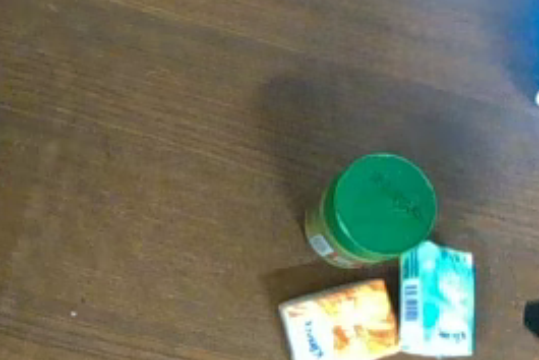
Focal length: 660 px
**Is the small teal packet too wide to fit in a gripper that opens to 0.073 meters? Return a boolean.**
false

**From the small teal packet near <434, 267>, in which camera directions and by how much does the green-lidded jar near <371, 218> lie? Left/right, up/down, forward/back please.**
left: 0.055 meters, then up: 0.033 meters, then back: 0.038 meters

